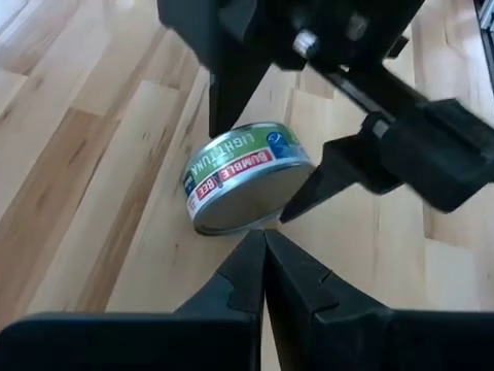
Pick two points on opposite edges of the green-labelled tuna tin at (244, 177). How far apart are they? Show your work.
Real size ≈ 7.4 cm
Edges: (187, 206), (302, 149)
Size in the image = √((302 − 187)² + (206 − 149)²) = 128 px
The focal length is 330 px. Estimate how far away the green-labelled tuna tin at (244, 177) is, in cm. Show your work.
Depth = focal length × real size / size in the image = 330 × 7.4 / 128 = 19.1 cm
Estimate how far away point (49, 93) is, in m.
0.27
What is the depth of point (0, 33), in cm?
29.3
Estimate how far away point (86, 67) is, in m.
0.29
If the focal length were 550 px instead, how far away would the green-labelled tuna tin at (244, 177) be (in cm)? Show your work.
Depth = focal length × real size / size in the image = 550 × 7.4 / 128 = 31.8 cm
